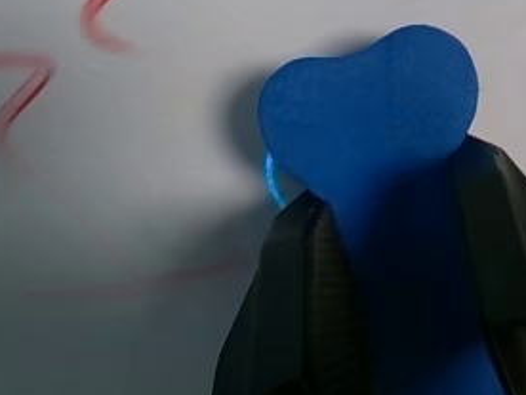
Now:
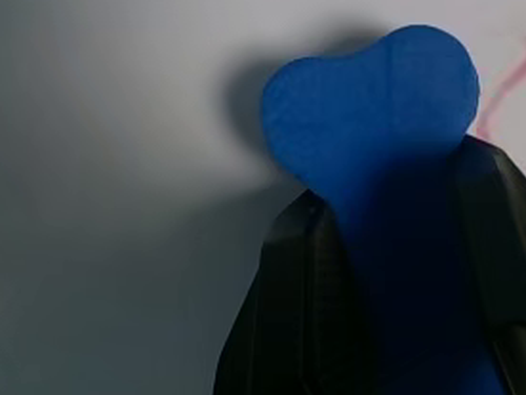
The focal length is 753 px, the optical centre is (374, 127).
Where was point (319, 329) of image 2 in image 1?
on the gripper
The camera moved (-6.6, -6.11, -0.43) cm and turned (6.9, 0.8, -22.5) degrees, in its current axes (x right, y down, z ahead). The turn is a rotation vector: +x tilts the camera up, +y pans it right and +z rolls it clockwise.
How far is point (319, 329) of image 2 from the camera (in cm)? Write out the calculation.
Same point in image 1: it moves with the camera, so can't triangulate
Depth by eye ≈ 9.8 cm
